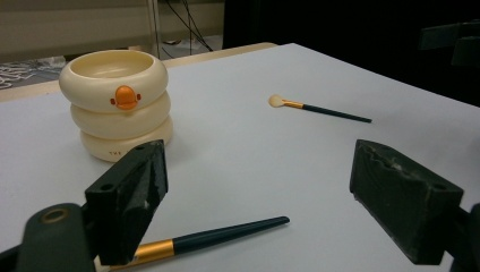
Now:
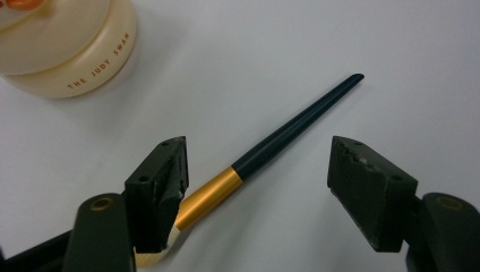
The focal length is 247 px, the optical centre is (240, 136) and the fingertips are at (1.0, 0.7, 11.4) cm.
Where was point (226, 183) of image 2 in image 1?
[162, 247]
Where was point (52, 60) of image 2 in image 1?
[112, 135]
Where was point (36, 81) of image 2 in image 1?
[94, 142]
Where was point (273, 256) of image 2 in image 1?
out of view
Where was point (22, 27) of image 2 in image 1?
[112, 115]
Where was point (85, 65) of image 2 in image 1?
[126, 146]
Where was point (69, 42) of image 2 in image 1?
[128, 131]
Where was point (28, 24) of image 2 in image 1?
[116, 116]
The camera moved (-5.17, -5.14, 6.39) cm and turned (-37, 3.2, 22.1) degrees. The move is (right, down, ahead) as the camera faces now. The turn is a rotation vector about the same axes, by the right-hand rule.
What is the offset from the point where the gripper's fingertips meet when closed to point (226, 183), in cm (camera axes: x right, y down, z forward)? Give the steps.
In image 1: (162, 247)
Lens distortion: small
Without the rotation = (162, 247) rotated by (37, -3.2, -22.1) degrees = (169, 106)
Parallax in y = 106 - 183 = -77 px
Pixels from centre = 106 - 136 = -30 px
Depth = (focal length × move down - pixels from centre × move ahead) / parallax = (247 × (-5.14) - (-30) × 6.39) / (-77) = (-1269.58 - (-191.7)) / (-77) = -1077.88 / (-77) = 14.0 cm
Right of the camera = (x - centre x) × depth / focal length = (226 - 240) × 14.0 / 247 = -0.8 cm
Down from the camera = (y - centre y) × depth / focal length = (183 - 136) × 14.0 / 247 = 2.7 cm
Offset = (right, down, depth) - fingertips = (-0.8, 2.7, 14.0) - (1.0, 0.7, 11.4) = (-1.8, 2.0, 2.6) cm
Is that point where the fingertips would close? no
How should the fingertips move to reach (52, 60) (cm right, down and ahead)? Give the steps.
In image 1: (112, 135)
Lens distortion: small
Without the rotation = (112, 135) rotated by (37, -3.2, -22.1) degrees = (47, 21)
Parallax in y = 21 - 60 = -39 px
Pixels from centre = 21 - 136 = -115 px
Depth = (focal length × move down - pixels from centre × move ahead) / parallax = (247 × (-5.14) - (-115) × 6.39) / (-39) = (-1269.58 - (-734.85)) / (-39) = -534.73 / (-39) = 13.7 cm
Right of the camera ≈ -10.6 cm
Down from the camera ≈ -4.3 cm
Offset = (right, down, depth) - fingertips = (-10.6, -4.3, 13.7) - (1.0, 0.7, 11.4) = (-11.6, -5.0, 2.3) cm
Is that point where the fingertips would close? no
